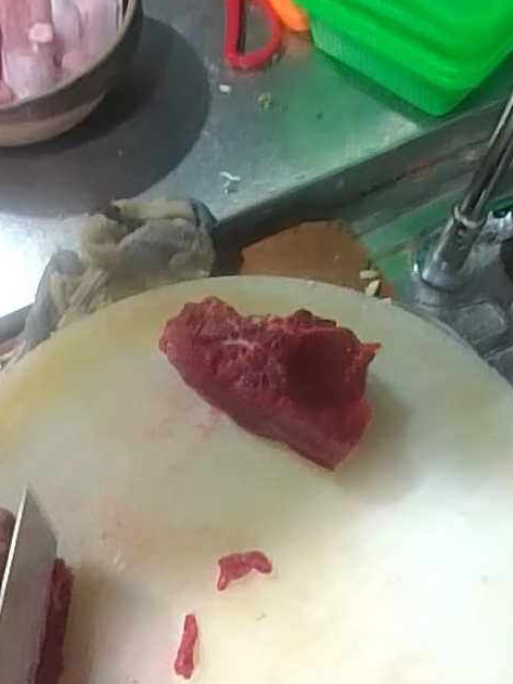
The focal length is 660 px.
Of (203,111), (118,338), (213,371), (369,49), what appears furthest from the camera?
(203,111)

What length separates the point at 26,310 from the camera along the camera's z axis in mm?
482

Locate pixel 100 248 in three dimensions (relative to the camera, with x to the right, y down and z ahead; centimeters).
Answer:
(-10.6, -6.3, 45.8)

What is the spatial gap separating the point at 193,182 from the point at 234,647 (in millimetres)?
341

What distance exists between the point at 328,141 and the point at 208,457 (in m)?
0.28

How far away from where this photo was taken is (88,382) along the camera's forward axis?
0.43 meters

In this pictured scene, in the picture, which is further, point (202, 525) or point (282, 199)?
point (282, 199)

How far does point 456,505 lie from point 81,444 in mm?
234

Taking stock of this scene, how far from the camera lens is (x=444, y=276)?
21.57 inches

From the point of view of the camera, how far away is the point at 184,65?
1.943 ft

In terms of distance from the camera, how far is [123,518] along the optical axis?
1.301ft

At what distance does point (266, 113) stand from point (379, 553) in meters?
0.37

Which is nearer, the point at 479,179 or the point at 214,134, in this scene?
the point at 479,179

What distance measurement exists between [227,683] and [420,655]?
0.352ft

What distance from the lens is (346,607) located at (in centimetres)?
36.7

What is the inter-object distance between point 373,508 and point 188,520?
11.2cm

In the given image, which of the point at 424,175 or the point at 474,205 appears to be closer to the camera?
the point at 474,205

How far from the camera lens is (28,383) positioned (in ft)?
1.43

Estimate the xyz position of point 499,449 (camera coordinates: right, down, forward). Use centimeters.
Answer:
(15.0, 6.6, 39.9)

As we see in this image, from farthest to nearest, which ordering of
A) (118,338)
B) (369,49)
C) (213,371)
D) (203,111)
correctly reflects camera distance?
(203,111)
(369,49)
(118,338)
(213,371)

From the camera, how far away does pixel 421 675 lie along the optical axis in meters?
0.35

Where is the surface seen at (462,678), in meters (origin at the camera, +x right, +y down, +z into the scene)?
(0.112, 0.182, 0.346)

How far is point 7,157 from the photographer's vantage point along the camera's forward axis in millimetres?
560
